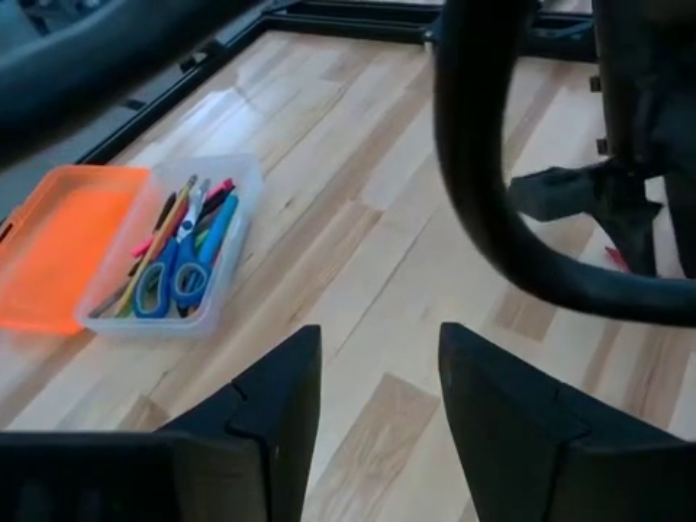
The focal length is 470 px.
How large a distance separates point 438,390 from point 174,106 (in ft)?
1.873

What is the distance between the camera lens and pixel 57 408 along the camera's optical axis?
1.302 ft

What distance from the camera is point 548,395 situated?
70 millimetres

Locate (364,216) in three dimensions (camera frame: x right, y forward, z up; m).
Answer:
(0.016, 0.466, 0.044)

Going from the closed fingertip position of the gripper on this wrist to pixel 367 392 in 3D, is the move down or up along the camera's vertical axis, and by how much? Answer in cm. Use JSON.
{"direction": "down", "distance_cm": 7.8}

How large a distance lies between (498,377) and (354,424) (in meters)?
0.280

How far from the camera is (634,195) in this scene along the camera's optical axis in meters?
0.287

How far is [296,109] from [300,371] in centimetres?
58.0

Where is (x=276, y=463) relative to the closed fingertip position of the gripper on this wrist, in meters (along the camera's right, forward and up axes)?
(-0.018, -0.045, -0.008)

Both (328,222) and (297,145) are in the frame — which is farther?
(297,145)

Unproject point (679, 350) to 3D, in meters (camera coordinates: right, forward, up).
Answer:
(0.229, 0.325, -0.062)

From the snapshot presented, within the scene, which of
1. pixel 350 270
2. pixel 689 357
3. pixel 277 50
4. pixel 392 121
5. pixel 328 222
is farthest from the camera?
pixel 277 50

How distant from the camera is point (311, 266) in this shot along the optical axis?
440 mm

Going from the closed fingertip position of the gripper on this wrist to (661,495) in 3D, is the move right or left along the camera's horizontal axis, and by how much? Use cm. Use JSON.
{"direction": "right", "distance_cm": 2.0}

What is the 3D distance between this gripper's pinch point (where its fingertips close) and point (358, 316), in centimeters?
28.6

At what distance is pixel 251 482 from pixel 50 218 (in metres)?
0.610

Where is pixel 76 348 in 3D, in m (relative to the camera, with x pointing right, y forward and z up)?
(-0.256, 0.434, -0.083)

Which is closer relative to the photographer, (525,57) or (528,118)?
(528,118)

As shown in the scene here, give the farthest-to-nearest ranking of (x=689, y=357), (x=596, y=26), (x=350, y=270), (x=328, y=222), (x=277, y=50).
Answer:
(x=277, y=50)
(x=328, y=222)
(x=350, y=270)
(x=689, y=357)
(x=596, y=26)

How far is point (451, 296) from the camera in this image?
0.389 meters

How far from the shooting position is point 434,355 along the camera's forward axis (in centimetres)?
35.8

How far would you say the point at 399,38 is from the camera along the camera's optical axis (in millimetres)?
659

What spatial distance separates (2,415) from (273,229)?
0.966ft

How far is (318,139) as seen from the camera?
0.560m

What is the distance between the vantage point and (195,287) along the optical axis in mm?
417

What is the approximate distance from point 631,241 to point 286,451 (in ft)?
1.017

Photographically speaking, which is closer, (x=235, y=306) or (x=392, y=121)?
(x=235, y=306)
